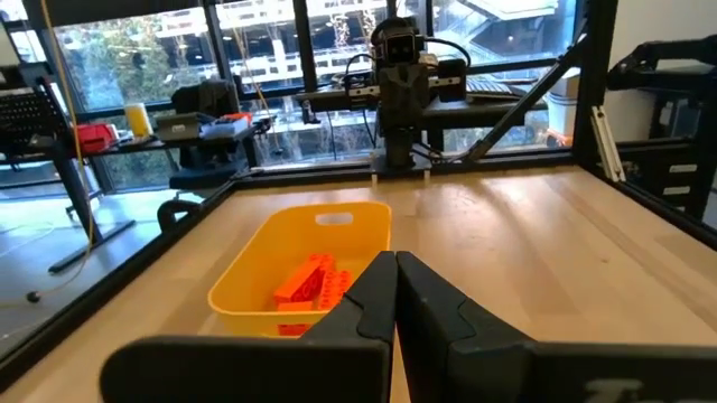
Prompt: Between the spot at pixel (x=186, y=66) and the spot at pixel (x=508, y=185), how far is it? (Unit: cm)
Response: I'd say 316.6 cm.

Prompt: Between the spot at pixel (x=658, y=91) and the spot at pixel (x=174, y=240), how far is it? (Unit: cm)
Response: I'd say 104.7 cm.

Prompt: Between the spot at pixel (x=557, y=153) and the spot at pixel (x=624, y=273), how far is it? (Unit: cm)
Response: I'd say 42.3 cm.

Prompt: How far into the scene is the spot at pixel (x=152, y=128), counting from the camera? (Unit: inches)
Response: It's about 86.7 in away.

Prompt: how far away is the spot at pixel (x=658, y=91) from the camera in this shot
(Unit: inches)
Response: That's 31.8 in.

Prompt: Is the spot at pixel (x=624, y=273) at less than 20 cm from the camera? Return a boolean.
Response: false

